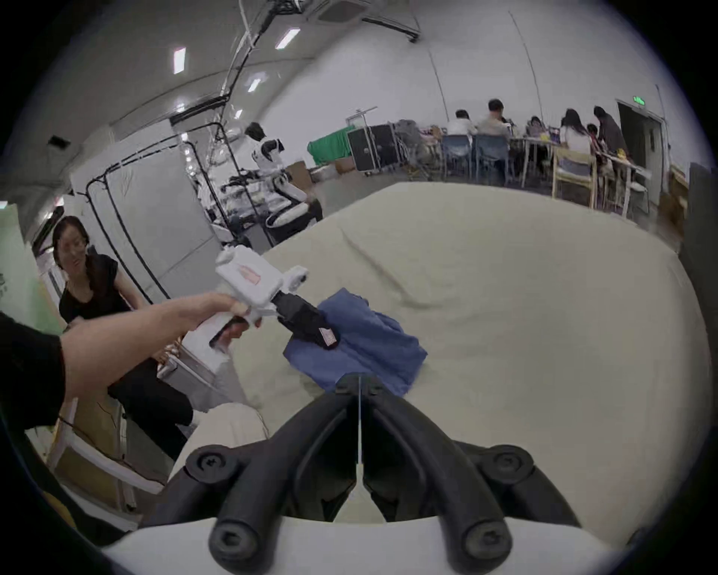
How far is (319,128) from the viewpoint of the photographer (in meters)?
7.20

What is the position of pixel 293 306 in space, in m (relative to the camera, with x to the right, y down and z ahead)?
(-0.095, 0.027, 0.299)

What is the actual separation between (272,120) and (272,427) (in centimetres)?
1092.6

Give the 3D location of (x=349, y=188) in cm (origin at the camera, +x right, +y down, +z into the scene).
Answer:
(-19.9, -219.7, 438.1)

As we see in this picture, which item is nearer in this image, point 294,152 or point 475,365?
point 475,365

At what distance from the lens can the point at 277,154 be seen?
77.37 inches

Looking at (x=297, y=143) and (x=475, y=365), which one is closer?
(x=475, y=365)

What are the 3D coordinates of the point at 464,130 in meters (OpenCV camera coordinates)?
(1.517, -2.263, 2.256)

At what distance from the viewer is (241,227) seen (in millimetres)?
3897

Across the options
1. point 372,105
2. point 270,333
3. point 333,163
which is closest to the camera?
point 270,333

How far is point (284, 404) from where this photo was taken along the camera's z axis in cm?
35.5

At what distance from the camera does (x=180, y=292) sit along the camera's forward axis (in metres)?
1.35

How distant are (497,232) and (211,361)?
84.2 centimetres

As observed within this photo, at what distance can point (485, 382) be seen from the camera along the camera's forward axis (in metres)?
0.29

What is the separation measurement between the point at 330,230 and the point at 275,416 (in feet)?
2.76

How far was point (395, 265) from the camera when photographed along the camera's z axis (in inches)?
24.33

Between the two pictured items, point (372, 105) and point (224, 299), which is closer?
point (224, 299)

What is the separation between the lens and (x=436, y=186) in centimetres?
122.3

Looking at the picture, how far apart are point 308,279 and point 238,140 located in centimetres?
997.1

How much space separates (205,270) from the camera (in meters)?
1.54

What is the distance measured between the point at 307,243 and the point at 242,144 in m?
9.51

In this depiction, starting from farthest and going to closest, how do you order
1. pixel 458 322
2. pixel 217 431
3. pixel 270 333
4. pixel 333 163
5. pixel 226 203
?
pixel 333 163 → pixel 226 203 → pixel 270 333 → pixel 458 322 → pixel 217 431

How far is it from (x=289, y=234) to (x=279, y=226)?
0.16 metres
